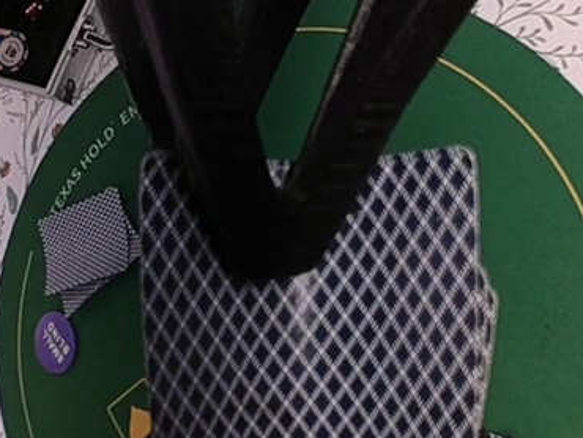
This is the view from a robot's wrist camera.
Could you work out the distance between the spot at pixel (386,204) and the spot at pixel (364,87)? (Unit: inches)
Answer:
Around 0.7 in, point to point.
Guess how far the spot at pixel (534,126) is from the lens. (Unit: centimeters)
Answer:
Maybe 26.7 cm.
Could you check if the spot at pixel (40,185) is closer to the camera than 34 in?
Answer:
yes
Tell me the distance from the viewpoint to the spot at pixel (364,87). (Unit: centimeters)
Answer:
That's 7.8 cm.
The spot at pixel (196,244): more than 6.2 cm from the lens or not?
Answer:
yes
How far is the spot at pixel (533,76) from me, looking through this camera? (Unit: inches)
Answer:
10.7 in from the camera.
